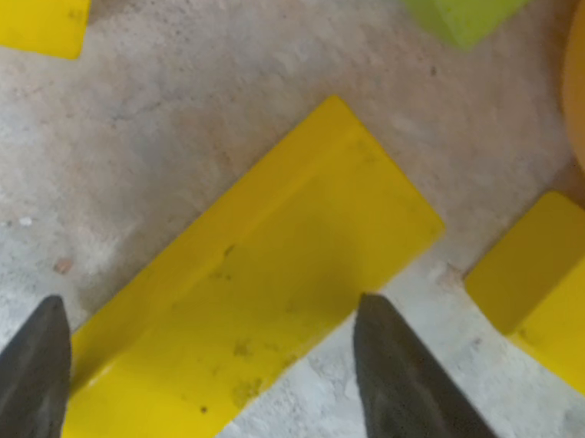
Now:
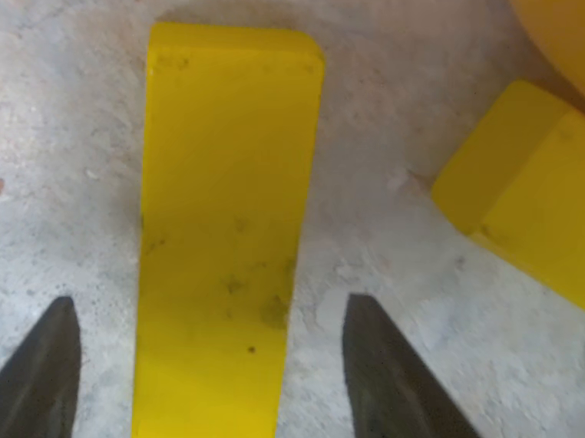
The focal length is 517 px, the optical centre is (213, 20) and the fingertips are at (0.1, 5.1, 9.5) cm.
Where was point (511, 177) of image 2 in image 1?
[551, 287]
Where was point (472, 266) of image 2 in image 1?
[486, 346]
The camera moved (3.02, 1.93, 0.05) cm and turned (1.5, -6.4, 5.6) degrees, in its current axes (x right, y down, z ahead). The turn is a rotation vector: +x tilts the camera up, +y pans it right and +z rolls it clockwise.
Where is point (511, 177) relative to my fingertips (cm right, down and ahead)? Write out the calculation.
Same point in image 1: (551, 287)
Lens distortion: small
Without the rotation = (551, 287) rotated by (-1.5, 6.4, -5.6) degrees = (675, 288)
Parallax in x = 675 - 511 = 164 px
Pixels from centre = 675 - 213 = 462 px
Depth = (focal length * move right - pixels from centre * move ahead) / parallax = (517 * 3.02 - 462 * 0.05) / 164 = (1561.34 - 23.1) / 164 = 1538.24 / 164 = 9.4 cm
Right of the camera ≈ 5.4 cm
Down from the camera ≈ 2.6 cm
Offset = (right, down, depth) - fingertips = (5.4, 2.6, 9.4) - (0.1, 5.1, 9.5) = (5.3, -2.5, -0.1) cm
Between the fingers? no
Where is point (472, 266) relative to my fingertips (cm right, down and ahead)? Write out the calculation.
Same point in image 1: (486, 346)
Lens distortion: small
Without the rotation = (486, 346) rotated by (-1.5, 6.4, -5.6) degrees = (606, 356)
Parallax in x = 606 - 472 = 134 px
Pixels from centre = 606 - 213 = 393 px
Depth = (focal length * move right - pixels from centre * move ahead) / parallax = (517 * 3.02 - 393 * 0.05) / 134 = (1561.34 - 19.65) / 134 = 1541.69 / 134 = 11.5 cm
Right of the camera ≈ 5.8 cm
Down from the camera ≈ 5.1 cm
Offset = (right, down, depth) - fingertips = (5.8, 5.1, 11.5) - (0.1, 5.1, 9.5) = (5.7, 0.0, 2.0) cm
Between the fingers? no
